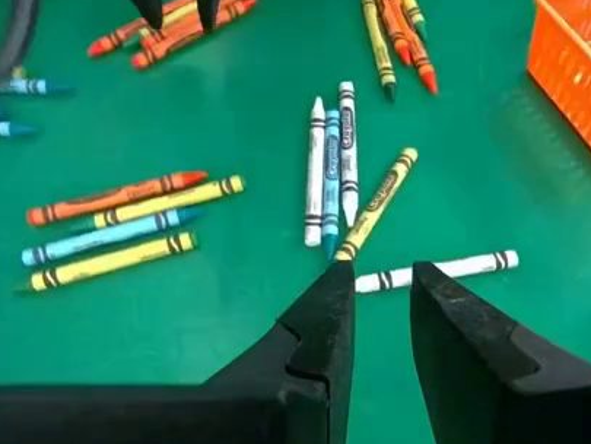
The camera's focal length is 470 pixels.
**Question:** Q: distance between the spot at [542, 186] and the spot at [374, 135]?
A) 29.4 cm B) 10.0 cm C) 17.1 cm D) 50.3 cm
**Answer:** B

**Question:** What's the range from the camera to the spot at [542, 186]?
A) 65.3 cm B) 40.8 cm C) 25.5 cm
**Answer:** C

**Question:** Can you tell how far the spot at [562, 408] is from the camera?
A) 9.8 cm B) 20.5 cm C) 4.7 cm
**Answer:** C

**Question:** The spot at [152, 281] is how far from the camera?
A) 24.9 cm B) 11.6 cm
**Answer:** A

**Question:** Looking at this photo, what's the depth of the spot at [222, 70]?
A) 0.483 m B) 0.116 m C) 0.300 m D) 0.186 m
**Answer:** C

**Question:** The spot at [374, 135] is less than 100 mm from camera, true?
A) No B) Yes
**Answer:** A

